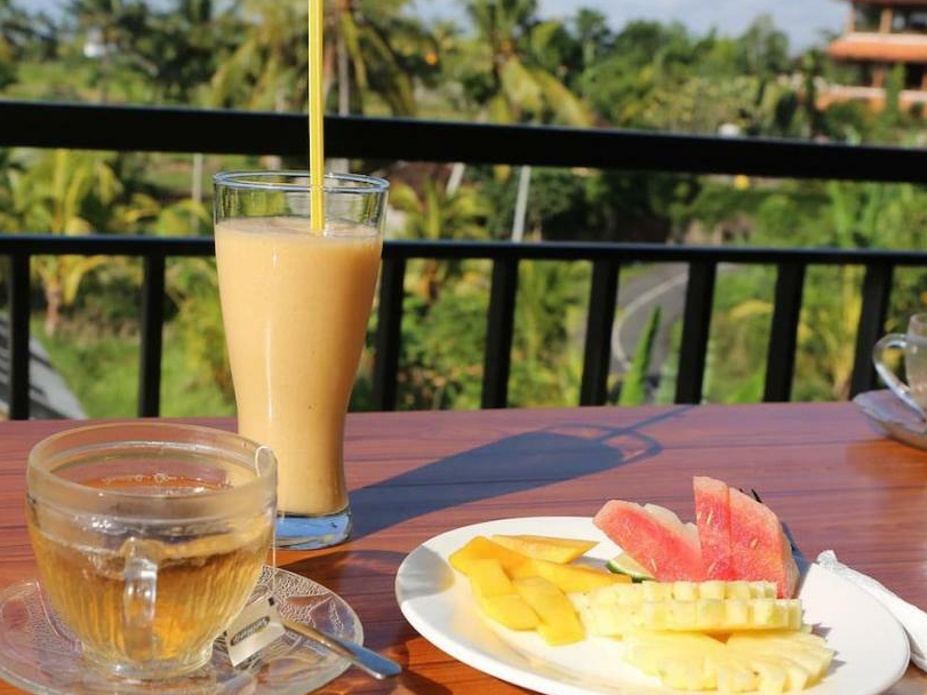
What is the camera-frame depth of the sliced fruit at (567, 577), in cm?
72.7
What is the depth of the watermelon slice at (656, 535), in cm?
75.4
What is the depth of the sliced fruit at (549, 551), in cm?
76.3
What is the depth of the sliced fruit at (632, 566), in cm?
75.0
